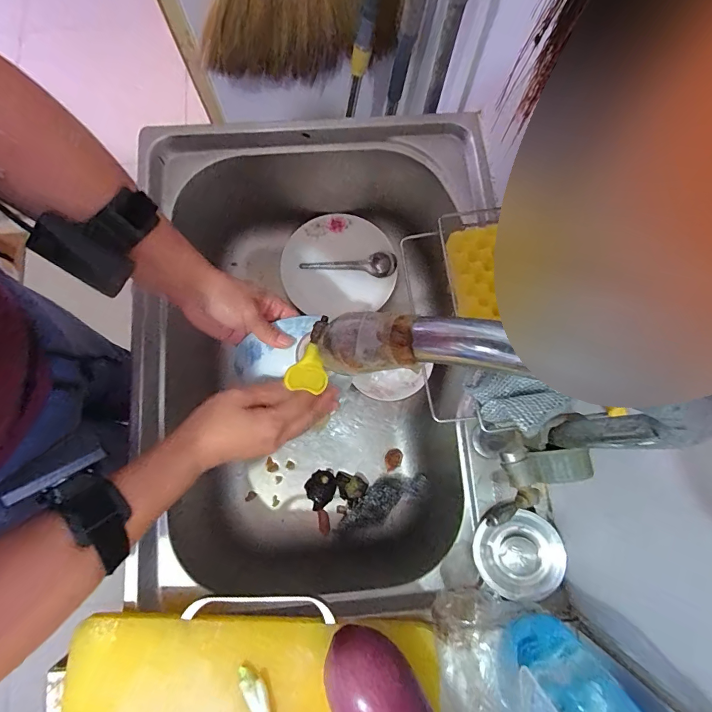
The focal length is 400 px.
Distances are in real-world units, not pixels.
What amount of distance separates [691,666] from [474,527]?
19.2 cm

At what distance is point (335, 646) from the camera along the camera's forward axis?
12.63 inches

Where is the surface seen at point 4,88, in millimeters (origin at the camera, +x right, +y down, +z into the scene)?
(-245, -187, 277)

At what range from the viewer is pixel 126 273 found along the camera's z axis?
330 mm

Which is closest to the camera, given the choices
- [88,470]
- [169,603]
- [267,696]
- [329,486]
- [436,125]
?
[88,470]

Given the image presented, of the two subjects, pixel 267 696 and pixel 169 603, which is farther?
pixel 169 603

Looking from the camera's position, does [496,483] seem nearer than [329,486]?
Yes

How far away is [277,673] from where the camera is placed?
0.350 m

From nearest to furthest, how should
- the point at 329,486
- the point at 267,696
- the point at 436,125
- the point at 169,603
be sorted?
the point at 267,696 < the point at 169,603 < the point at 436,125 < the point at 329,486

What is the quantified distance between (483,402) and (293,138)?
418 millimetres

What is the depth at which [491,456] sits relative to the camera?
42.7 centimetres

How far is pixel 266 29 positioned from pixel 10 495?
0.865 m

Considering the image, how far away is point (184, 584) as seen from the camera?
40.1 cm

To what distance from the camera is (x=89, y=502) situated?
0.949 ft

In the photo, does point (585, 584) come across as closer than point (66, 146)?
No

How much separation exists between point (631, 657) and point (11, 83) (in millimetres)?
626

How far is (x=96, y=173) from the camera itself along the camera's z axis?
322mm

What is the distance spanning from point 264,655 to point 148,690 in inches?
3.99

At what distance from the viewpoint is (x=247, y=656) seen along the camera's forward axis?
0.350 meters

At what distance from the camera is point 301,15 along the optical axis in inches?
28.34

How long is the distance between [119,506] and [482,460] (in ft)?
1.121

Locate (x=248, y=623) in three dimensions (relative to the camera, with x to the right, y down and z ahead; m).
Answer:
(-0.097, 0.243, 0.359)

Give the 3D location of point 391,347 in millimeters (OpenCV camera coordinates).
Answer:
(14, -3, 155)
